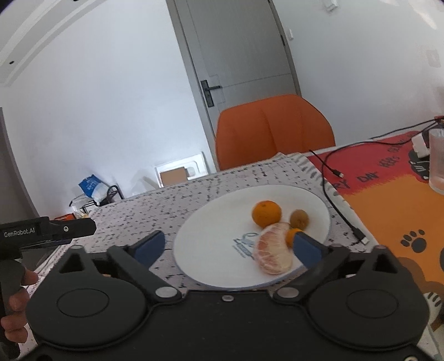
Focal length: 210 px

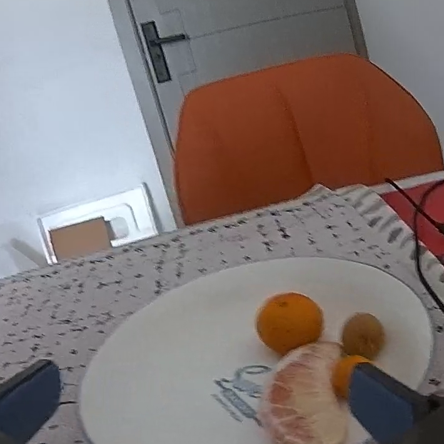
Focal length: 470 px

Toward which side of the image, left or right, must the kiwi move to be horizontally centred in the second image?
left
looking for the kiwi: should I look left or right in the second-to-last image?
right
